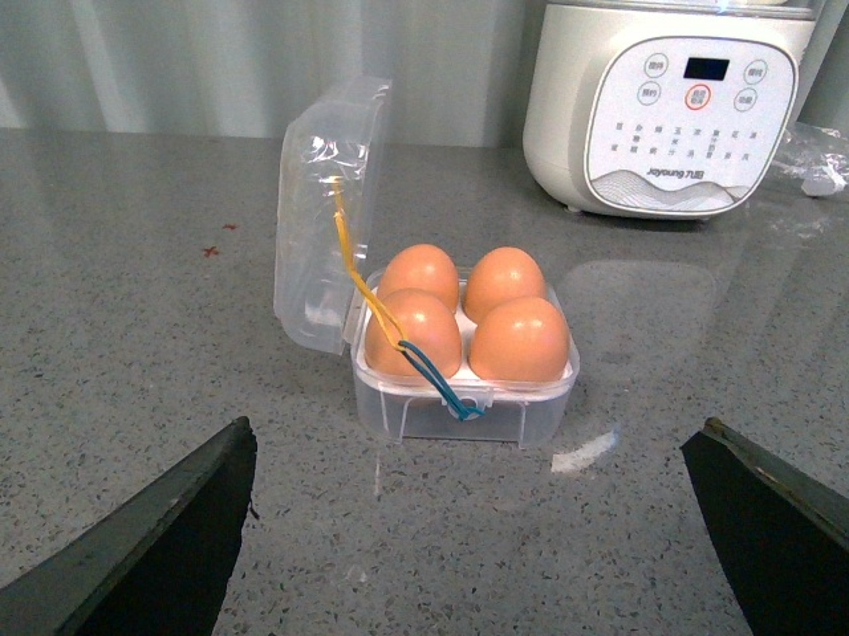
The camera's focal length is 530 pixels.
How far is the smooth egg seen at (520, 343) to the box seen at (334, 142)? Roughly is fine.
10 cm
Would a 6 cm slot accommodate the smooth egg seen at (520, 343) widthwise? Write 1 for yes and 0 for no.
1
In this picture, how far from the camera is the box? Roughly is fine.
16 cm
